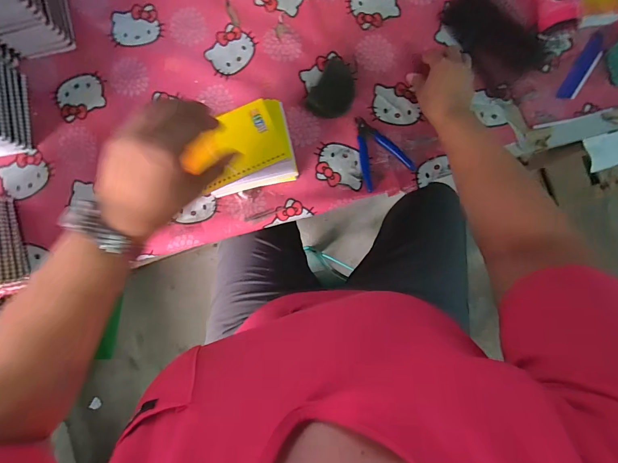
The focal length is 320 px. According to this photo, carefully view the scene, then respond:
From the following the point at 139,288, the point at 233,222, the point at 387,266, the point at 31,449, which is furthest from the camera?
the point at 139,288

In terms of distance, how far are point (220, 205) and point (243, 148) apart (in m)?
0.153

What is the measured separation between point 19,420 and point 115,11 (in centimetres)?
60.3

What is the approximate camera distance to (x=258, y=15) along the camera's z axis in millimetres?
542

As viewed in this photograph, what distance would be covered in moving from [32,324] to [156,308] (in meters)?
1.037

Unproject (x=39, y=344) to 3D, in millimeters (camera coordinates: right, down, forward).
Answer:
(-208, 87, 248)

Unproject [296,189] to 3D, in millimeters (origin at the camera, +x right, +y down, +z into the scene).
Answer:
(-19, -67, 513)

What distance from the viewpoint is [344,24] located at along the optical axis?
541 millimetres

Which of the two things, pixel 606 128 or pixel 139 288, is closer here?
pixel 606 128

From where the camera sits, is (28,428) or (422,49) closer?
(28,428)

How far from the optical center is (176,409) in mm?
230

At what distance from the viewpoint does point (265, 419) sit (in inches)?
8.10

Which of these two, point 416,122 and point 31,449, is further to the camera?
point 416,122

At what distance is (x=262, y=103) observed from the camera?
391 mm

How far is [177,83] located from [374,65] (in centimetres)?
32.6

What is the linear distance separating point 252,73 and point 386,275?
0.410 m

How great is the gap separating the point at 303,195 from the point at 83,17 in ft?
1.559

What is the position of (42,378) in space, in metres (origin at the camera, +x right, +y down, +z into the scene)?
(-0.212, 0.117, 0.256)

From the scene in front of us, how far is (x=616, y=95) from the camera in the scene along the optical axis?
0.539 m

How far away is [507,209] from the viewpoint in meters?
0.327

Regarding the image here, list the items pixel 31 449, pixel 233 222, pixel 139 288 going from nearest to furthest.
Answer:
pixel 31 449, pixel 233 222, pixel 139 288

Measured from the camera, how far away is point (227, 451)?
0.193 metres

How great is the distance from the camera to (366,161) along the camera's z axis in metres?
0.515
